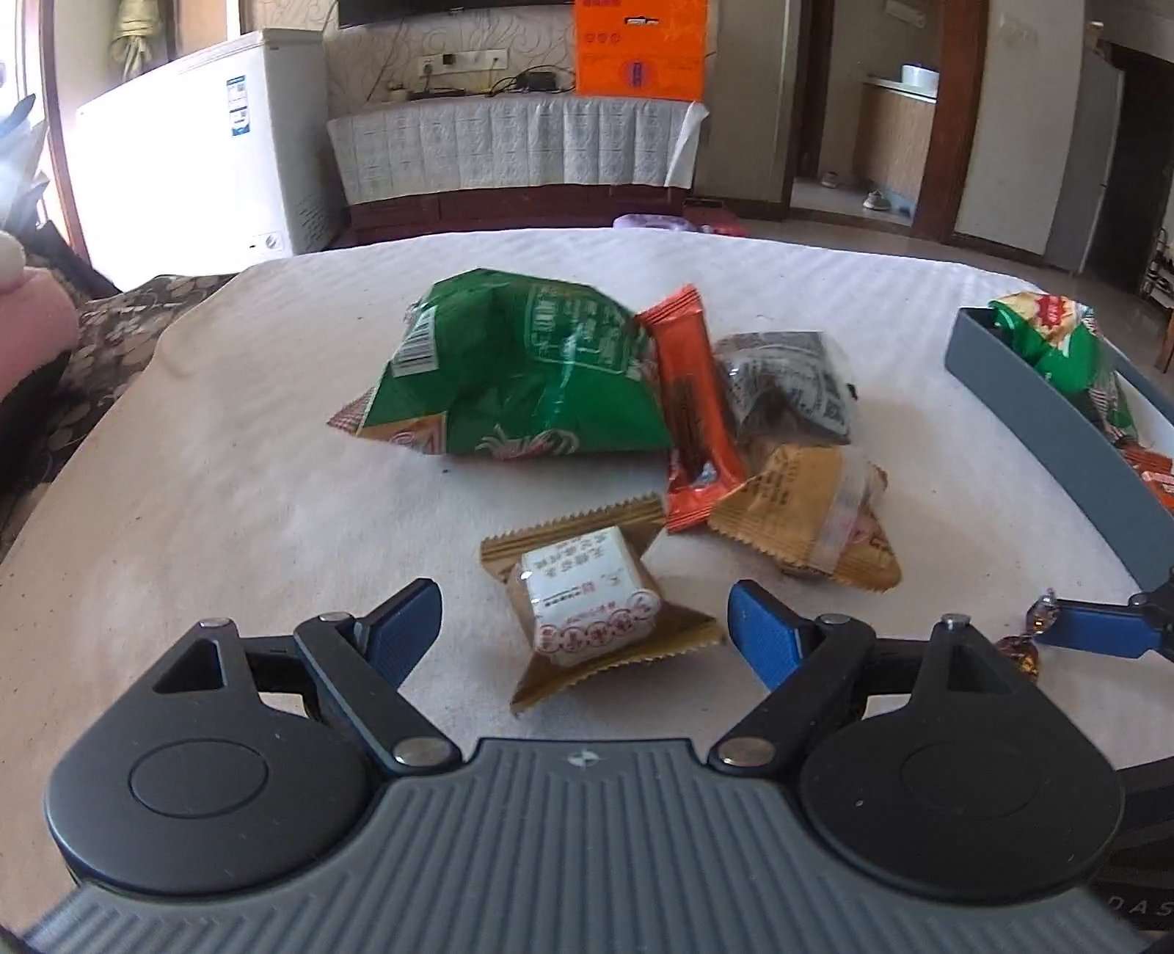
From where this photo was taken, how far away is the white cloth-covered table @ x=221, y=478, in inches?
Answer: It's roughly 8.6 inches from the lens.
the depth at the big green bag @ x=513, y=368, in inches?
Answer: Close to 8.2 inches.
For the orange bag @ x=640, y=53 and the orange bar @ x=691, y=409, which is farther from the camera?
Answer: It's the orange bag.
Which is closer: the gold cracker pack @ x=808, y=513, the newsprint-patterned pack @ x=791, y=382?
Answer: The gold cracker pack is closer.
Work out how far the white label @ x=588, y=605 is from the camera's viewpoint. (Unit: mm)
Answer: I'd say 123 millimetres.
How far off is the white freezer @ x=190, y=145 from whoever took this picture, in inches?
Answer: 46.5 inches.
